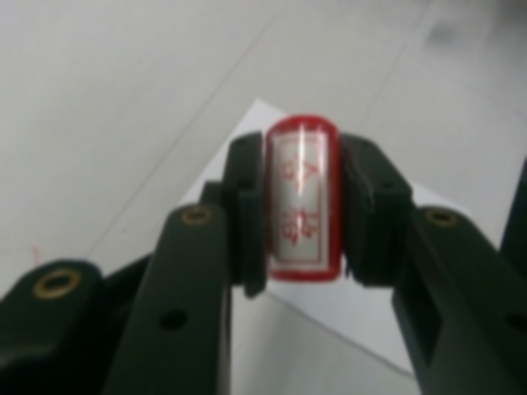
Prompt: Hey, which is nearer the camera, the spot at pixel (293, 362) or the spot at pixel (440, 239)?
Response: spot at pixel (440, 239)

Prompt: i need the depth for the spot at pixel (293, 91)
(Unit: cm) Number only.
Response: 23.6

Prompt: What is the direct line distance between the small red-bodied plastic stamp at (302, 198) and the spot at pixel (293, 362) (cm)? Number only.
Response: 11.5

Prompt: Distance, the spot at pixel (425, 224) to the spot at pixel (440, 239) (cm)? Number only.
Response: 0.6

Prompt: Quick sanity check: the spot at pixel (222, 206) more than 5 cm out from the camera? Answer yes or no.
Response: Yes.

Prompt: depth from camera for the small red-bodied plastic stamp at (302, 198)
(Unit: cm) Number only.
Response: 10.0

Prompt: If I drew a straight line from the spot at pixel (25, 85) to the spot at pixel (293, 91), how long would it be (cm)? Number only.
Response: 16.6

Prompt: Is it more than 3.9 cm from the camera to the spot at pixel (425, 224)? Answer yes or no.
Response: Yes.

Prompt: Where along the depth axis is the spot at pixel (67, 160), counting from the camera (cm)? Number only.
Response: 20.6

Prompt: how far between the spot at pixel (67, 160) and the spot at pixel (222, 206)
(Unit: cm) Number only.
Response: 15.8

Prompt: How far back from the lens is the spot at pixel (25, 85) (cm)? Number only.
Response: 22.1

